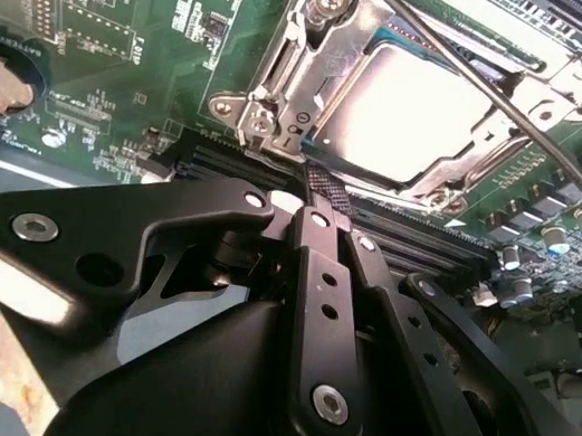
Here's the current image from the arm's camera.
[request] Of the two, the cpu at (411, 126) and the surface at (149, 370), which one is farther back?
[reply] cpu at (411, 126)
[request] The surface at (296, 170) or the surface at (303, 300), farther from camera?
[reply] surface at (296, 170)
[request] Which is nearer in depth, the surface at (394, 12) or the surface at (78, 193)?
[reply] surface at (78, 193)
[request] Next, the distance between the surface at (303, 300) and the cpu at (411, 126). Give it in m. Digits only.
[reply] 0.072
